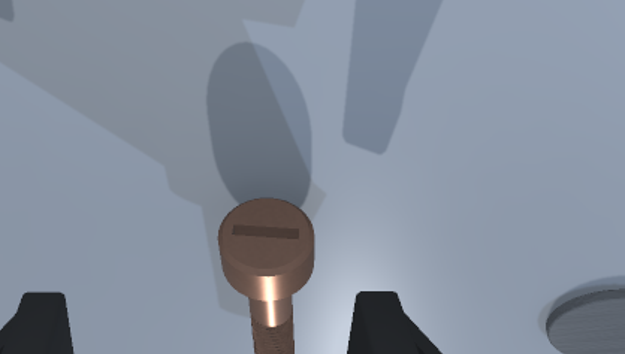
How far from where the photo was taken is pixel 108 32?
0.079 metres

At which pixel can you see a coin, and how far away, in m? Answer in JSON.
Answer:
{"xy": [618, 326], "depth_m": 0.120}

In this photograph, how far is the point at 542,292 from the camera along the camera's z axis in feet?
0.384

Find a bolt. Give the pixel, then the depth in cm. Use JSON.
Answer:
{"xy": [268, 271], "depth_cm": 9.2}

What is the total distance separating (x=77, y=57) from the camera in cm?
8.2

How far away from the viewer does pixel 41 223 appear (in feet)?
0.368

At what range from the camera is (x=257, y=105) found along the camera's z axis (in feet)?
0.287

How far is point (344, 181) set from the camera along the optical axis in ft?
0.323

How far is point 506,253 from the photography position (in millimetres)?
110
